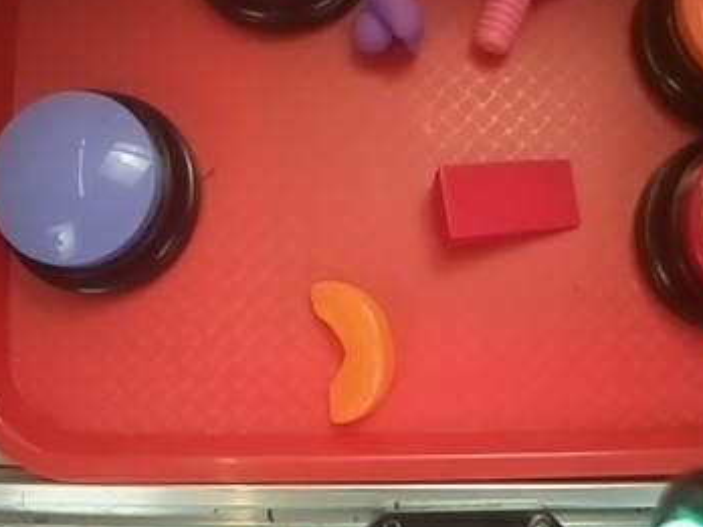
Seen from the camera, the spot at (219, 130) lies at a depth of 0.304 m.
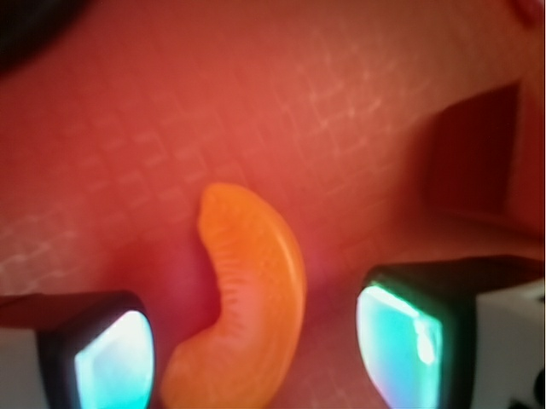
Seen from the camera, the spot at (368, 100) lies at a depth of 0.079 m.
